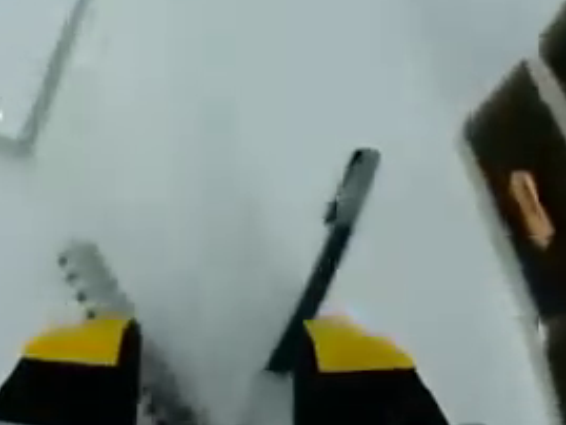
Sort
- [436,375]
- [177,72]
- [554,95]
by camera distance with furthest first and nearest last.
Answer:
1. [177,72]
2. [436,375]
3. [554,95]

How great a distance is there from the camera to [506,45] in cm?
25.7

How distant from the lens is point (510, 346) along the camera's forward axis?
19.2cm

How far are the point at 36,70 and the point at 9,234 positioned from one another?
8.0cm

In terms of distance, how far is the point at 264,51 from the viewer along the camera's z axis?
22.2 centimetres

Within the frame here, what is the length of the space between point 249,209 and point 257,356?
64mm

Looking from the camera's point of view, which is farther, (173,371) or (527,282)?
(527,282)

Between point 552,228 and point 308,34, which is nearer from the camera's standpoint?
point 552,228

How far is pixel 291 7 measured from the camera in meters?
0.236

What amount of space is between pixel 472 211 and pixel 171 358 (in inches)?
6.09

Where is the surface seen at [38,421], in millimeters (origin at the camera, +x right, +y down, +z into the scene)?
(-41, 41, 66)

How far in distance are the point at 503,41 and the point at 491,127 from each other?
4.21 inches

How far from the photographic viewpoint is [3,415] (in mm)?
63

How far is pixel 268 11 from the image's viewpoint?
0.232 metres

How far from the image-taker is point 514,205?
18.7 cm

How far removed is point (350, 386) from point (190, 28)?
198 millimetres

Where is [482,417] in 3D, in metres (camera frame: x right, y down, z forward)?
(0.095, 0.101, 0.180)

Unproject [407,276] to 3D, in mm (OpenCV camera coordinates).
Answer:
(56, 30, 196)

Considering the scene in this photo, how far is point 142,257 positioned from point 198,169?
0.155 ft

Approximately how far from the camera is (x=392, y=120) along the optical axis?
22.1 centimetres

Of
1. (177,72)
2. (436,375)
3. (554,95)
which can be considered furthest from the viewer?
(177,72)

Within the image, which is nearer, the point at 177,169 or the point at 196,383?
the point at 196,383

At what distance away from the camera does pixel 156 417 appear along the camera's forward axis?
152 millimetres
